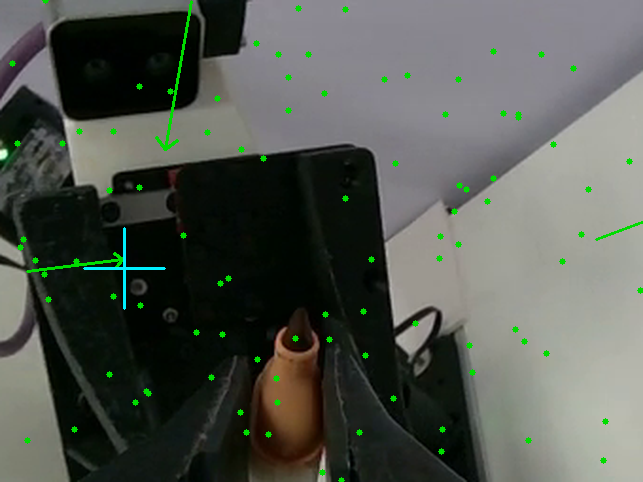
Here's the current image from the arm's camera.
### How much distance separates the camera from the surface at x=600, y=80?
roughly 0.697 m

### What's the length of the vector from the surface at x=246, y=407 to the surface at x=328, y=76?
roughly 0.608 m

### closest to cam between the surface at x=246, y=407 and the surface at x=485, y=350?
the surface at x=246, y=407

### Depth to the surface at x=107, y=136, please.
roughly 0.234 m

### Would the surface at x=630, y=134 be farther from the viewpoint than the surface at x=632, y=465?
yes

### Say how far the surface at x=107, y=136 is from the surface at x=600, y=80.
roughly 0.578 m

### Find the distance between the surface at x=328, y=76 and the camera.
roughly 0.705 m

